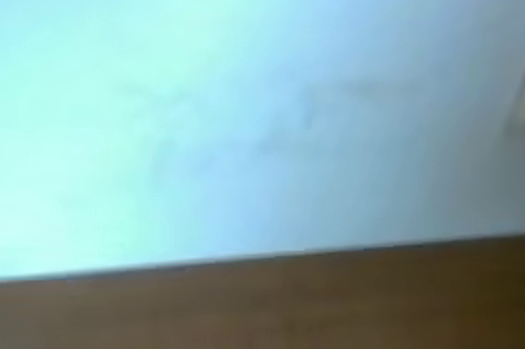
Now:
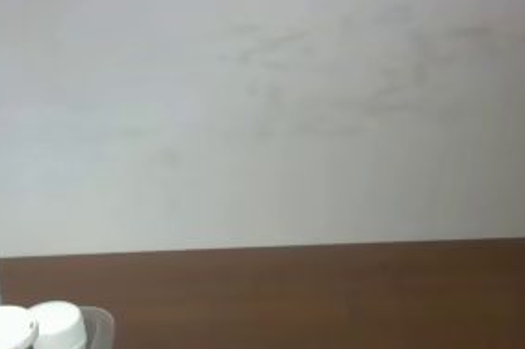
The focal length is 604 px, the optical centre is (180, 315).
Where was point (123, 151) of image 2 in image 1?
[18, 196]
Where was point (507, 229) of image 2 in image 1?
[385, 240]
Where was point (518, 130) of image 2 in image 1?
[397, 165]
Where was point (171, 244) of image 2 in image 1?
[77, 268]
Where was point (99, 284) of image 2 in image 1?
[13, 329]
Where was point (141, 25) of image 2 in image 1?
[22, 85]
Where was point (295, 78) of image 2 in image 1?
[187, 129]
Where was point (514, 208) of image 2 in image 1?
[392, 225]
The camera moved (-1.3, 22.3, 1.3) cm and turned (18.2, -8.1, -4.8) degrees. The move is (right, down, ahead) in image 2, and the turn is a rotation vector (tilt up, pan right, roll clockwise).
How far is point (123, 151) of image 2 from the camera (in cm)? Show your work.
Same point in image 1: (18, 196)
Lens distortion: small
Without the rotation = (18, 196) rotated by (-18.2, 8.1, 4.8) degrees = (111, 381)
Shift in y = 381 - 151 = 230 px
Pixels from centre = 381 - 315 = 66 px
Depth = (focal length * move down - pixels from centre * move ahead) / shift = (604 * 22.3 - 66 * 1.3) / 230 = (13469.2 - 85.8) / 230 = 13383.4 / 230 = 58.2 cm
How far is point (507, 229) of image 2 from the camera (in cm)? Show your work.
Same point in image 1: (385, 240)
Lens distortion: small
Without the rotation = (385, 240) rotated by (-18.2, 8.1, 4.8) degrees = (488, 458)
Shift in y = 458 - 229 = 229 px
Pixels from centre = 458 - 315 = 143 px
Depth = (focal length * move down - pixels from centre * move ahead) / shift = (604 * 22.3 - 143 * 1.3) / 229 = (13469.2 - 185.9) / 229 = 13283.3 / 229 = 58.0 cm
